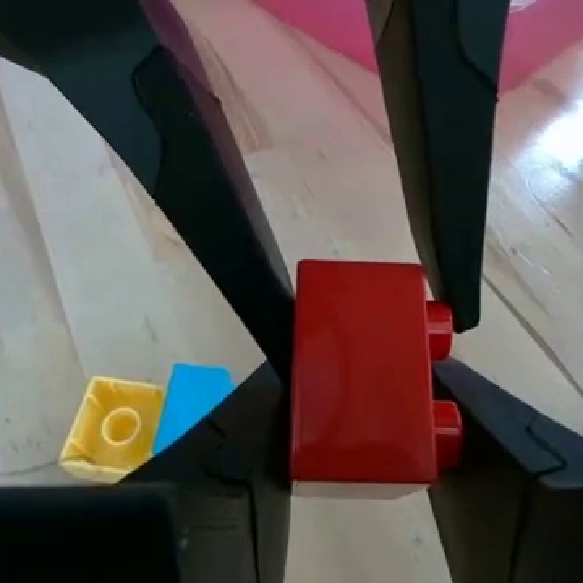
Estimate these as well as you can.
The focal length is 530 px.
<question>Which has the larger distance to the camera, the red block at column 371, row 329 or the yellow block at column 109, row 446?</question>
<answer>the yellow block</answer>
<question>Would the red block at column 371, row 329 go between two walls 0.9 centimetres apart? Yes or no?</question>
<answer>no</answer>
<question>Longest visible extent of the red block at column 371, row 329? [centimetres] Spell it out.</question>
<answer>three centimetres</answer>
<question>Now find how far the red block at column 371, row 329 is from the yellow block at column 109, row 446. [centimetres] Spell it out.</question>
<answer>thirteen centimetres</answer>
